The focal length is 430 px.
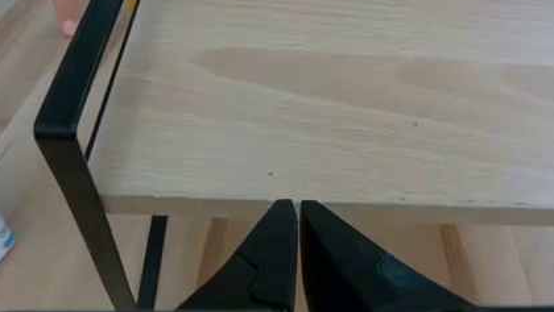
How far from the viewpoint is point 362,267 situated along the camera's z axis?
0.071 meters

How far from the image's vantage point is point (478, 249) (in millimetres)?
306

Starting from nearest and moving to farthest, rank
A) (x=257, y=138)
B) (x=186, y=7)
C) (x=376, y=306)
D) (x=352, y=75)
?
1. (x=376, y=306)
2. (x=257, y=138)
3. (x=352, y=75)
4. (x=186, y=7)

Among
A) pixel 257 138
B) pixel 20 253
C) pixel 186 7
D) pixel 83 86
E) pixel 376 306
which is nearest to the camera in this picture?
pixel 376 306

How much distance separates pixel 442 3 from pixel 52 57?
33.9cm

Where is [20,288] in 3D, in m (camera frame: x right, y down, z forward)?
(-0.157, 0.082, 0.257)

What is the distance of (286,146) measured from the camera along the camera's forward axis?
15.6 centimetres

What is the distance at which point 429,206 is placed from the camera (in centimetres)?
14.6

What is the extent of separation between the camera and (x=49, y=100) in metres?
0.115

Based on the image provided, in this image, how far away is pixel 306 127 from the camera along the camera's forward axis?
163 millimetres

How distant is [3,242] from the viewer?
26.2 centimetres

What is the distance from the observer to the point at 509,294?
11.28 inches

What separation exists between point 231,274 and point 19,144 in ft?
1.060

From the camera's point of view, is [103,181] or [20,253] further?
[20,253]

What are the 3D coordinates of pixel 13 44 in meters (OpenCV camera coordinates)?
(-0.250, -0.107, 0.399)

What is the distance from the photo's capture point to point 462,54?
0.204 meters

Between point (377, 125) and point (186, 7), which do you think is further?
point (186, 7)

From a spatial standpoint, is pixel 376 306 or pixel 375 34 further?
pixel 375 34

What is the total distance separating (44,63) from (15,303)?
226 millimetres

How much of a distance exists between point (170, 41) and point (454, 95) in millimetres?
125

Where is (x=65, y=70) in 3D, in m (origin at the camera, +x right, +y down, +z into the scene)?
(-0.062, -0.025, 0.123)

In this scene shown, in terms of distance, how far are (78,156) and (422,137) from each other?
0.121 m

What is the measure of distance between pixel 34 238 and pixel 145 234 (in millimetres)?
72
